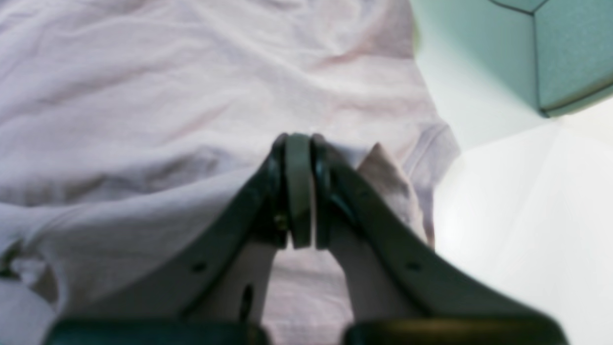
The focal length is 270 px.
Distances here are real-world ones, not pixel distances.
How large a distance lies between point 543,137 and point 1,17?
1.392ft

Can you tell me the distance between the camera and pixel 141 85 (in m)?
0.191

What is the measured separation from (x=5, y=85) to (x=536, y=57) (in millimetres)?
419

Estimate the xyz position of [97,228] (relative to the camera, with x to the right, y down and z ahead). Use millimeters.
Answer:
(-122, 33, 158)

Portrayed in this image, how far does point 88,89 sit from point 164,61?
5.3 cm

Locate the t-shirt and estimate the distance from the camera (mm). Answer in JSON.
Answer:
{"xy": [140, 95], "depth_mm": 190}

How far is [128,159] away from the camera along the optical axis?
178mm

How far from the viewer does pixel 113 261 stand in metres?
0.159

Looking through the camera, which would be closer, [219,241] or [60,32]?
[219,241]

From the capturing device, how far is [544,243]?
8.19 inches

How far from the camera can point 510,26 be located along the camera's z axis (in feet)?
0.821

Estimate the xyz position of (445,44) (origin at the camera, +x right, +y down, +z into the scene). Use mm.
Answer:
(121, -112, 235)

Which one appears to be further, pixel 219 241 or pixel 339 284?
pixel 339 284

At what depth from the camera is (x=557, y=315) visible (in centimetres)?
19.7

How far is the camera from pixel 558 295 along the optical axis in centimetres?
20.1

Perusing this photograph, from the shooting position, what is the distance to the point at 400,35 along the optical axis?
0.231 m

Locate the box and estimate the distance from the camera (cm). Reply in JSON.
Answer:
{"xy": [575, 45], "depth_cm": 20.5}

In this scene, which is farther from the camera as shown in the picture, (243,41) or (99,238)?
(243,41)

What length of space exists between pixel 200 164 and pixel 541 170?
0.270 m
